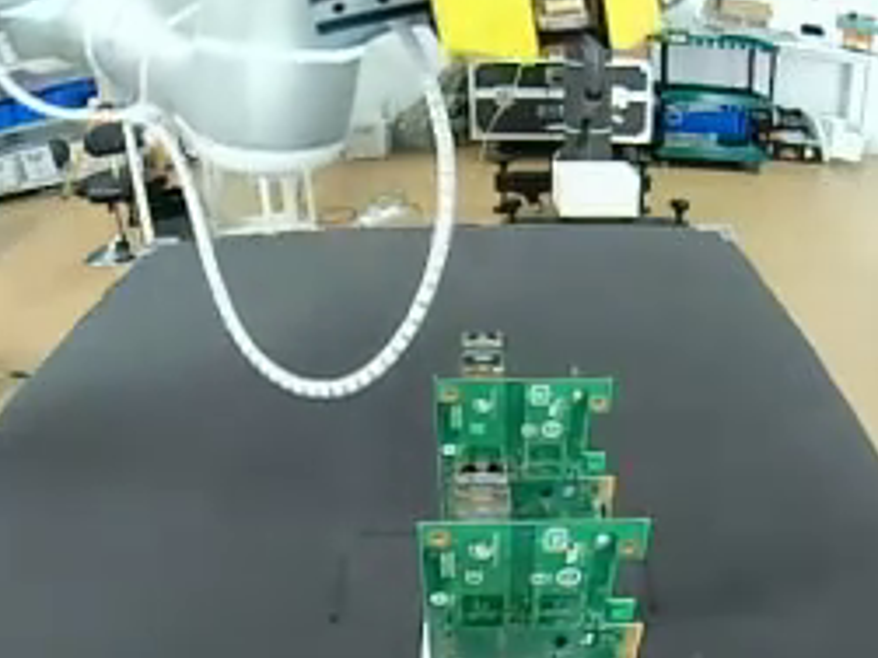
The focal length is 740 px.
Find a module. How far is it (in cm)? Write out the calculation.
Pixel: (536, 635)
Endpoints: (433, 644), (639, 640)
Span in pixels = sqrt((639 - 433)^2 + (644 - 640)^2) = 206 px
Real span ≈ 6.7 cm
Distance = focal length * real span / span in pixels = 740 * 6.7 / 206 = 24.1 cm
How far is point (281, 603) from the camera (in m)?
0.37
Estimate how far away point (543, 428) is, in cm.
27.3
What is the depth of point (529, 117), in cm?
307.2
